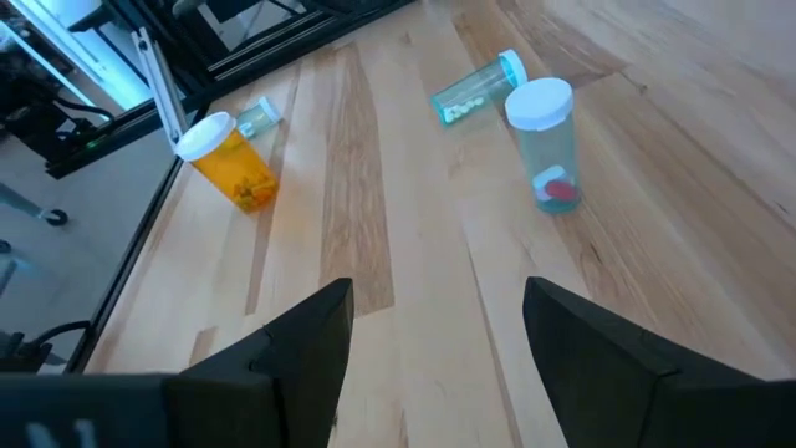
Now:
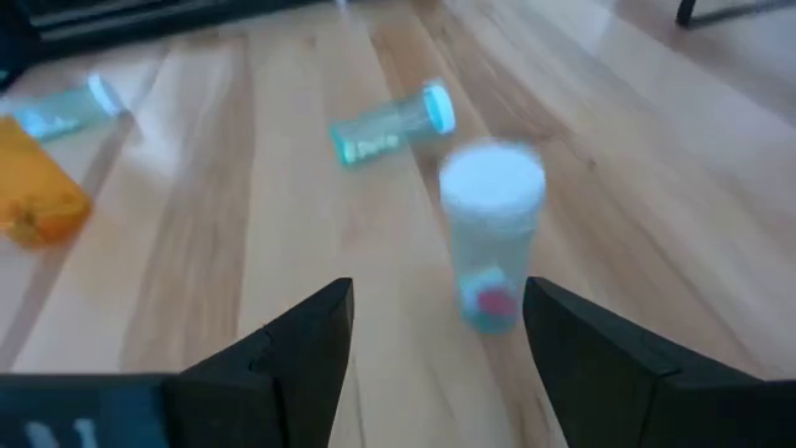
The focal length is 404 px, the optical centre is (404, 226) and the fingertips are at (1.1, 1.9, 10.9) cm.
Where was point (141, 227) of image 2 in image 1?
[312, 189]
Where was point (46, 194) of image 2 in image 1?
[254, 176]
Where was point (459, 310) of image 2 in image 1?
[535, 202]
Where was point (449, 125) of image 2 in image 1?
[522, 79]
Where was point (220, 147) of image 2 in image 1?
[353, 128]
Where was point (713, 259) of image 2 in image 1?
[747, 145]
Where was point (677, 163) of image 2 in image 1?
[722, 73]
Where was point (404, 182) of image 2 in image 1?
[492, 129]
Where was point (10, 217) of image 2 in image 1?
[236, 194]
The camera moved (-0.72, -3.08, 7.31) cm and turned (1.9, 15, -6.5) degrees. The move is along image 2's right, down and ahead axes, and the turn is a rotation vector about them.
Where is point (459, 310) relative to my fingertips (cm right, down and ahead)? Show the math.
Match in image 1: (535, 202)
Lens distortion: small
Without the rotation = (535, 202) rotated by (-1.9, -15, 6.5) degrees = (426, 225)
Parallax in y = 225 − 310 = -85 px
Pixels from centre = 225 − 226 = -1 px
Depth = (focal length × move down − pixels from centre × move ahead) / parallax = (404 × (-3.08) − (-1) × 7.31) / (-85) = (-1244.32 − (-7.31)) / (-85) = -1237.01 / (-85) = 14.6 cm
Right of the camera = (x − centre x) × depth / focal length = (459 − 404) × 14.6 / 404 = 2.0 cm
Down from the camera = (y − centre y) × depth / focal length = (310 − 226) × 14.6 / 404 = 3.0 cm
Offset = (right, down, depth) − fingertips = (2.0, 3.0, 14.6) − (1.1, 1.9, 10.9) = (0.9, 1.1, 3.7) cm
Between the fingers? no
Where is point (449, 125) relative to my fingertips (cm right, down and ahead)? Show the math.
Match in image 1: (522, 79)
Lens distortion: small
Without the rotation = (522, 79) rotated by (-1.9, -15, 6.5) degrees = (427, 108)
Parallax in x = 427 − 449 = -22 px
Pixels from centre = 427 − 404 = 23 px
Depth = (focal length × move right − pixels from centre × move ahead) / parallax = (404 × (-0.72) − 23 × 7.31) / (-22) = (-290.88 − 168.13) / (-22) = -459.01 / (-22) = 20.9 cm
Right of the camera = (x − centre x) × depth / focal length = (449 − 404) × 20.9 / 404 = 2.3 cm
Down from the camera = (y − centre y) × depth / focal length = (125 − 226) × 20.9 / 404 = -5.2 cm
Offset = (right, down, depth) − fingertips = (2.3, -5.2, 20.9) − (1.1, 1.9, 10.9) = (1.2, -7.1, 10.0) cm
Between the fingers? no
